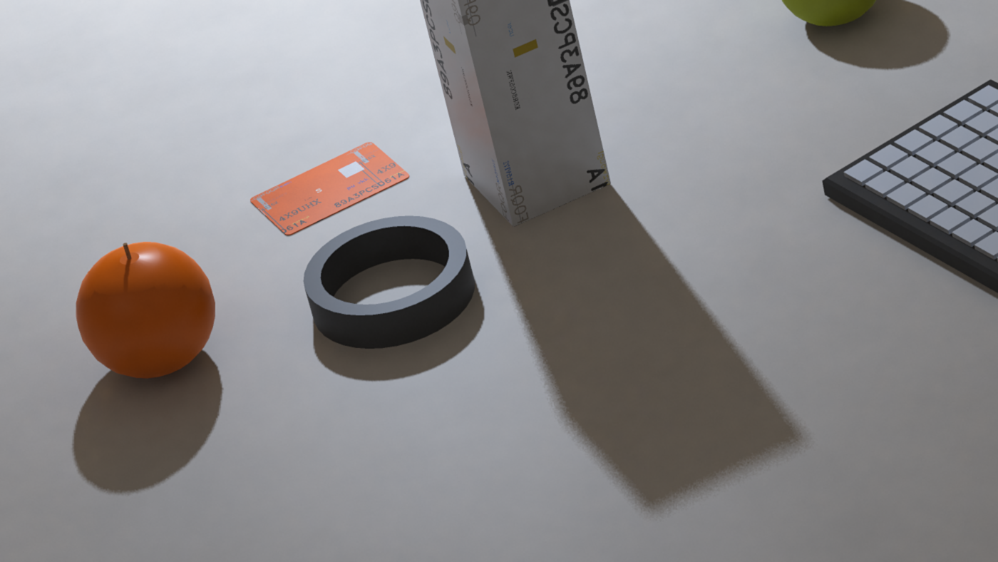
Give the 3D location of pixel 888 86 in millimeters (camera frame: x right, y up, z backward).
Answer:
(233, 116, -2366)

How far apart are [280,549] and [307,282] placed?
0.701ft

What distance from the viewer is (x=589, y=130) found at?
2316 millimetres

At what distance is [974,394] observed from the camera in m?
2.11

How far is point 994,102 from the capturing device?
2299mm

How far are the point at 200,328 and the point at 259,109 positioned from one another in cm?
27.8

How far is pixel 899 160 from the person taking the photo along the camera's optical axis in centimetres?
227.2

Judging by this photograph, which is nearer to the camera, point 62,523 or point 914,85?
point 62,523

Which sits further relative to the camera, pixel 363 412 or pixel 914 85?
pixel 914 85

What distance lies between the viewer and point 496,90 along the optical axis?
7.463ft

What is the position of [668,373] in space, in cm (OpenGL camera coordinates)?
(9.3, -5.1, -217.8)

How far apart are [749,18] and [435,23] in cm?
25.2

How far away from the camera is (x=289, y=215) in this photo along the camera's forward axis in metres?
2.38

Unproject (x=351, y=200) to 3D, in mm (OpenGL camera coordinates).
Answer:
(-89, 49, -2383)

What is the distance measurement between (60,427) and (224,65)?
0.37 meters

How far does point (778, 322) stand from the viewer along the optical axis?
7.206 ft

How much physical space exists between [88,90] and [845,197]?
0.55 meters

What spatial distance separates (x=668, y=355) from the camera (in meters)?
2.19

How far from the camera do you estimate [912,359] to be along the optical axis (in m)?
2.14

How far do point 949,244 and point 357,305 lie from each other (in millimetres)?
337
